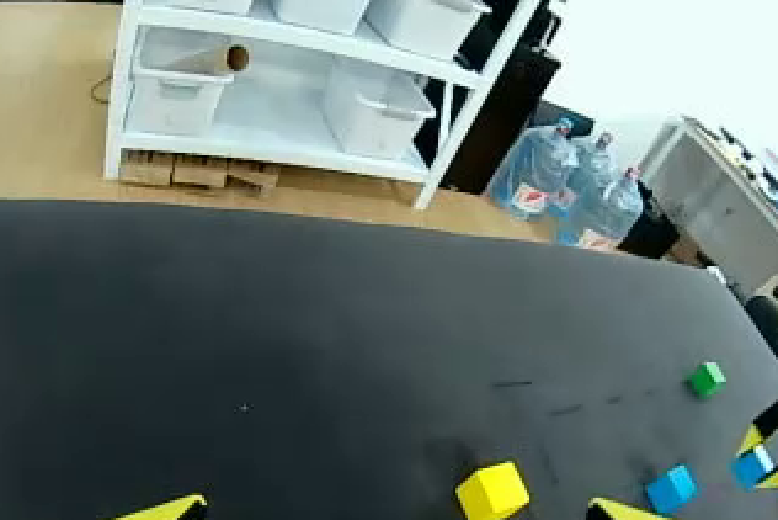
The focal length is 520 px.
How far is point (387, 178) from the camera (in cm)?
193.7
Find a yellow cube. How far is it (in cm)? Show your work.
Pixel: (496, 491)
Edges: (462, 508), (520, 480)
Size in the image = √((520 - 462)² + (508 - 480)²) = 64 px
True size ≈ 4.0 cm
Depth = focal length × true size / size in the image = 520 × 4.0 / 64 = 32.5 cm
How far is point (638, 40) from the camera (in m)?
2.017
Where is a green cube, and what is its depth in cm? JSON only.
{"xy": [707, 378], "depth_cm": 51.6}
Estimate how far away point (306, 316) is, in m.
0.371
